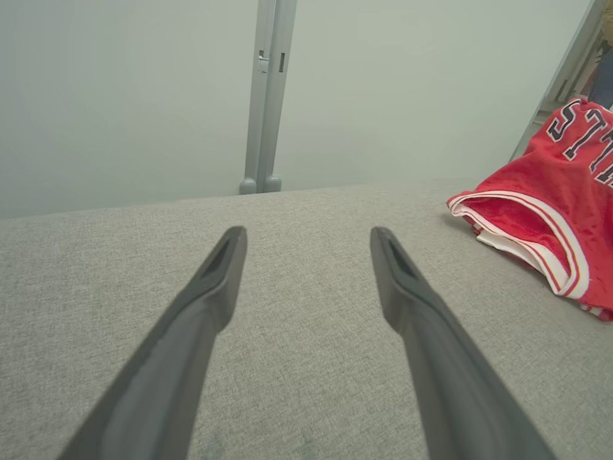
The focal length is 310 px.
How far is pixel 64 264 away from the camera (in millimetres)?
230

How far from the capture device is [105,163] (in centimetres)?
53.5

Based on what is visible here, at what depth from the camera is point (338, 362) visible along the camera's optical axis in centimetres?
20.5

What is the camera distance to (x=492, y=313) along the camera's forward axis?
0.273 meters

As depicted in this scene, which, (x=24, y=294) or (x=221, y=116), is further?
(x=221, y=116)

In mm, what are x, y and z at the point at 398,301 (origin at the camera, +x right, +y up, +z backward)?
(24, -18, -81)

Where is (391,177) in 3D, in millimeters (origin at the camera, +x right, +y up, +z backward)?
(250, 158, -926)

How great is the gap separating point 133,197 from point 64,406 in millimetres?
513

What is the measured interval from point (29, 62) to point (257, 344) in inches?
20.59

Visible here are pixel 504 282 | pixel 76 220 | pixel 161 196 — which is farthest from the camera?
pixel 161 196

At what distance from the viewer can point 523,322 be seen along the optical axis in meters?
0.272

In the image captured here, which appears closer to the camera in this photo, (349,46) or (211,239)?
(211,239)

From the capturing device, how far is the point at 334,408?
0.595ft

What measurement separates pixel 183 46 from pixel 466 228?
1.683 feet

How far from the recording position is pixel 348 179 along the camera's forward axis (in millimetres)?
853

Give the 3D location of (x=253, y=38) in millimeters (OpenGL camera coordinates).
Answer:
(-94, 342, -537)

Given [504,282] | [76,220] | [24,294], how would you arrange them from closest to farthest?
1. [24,294]
2. [76,220]
3. [504,282]

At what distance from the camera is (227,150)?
0.634 metres

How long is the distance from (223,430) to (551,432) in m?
0.202

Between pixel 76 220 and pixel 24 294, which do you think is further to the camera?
pixel 76 220

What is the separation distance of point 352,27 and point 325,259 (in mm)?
552

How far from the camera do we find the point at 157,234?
284 millimetres

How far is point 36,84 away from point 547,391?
2.265ft
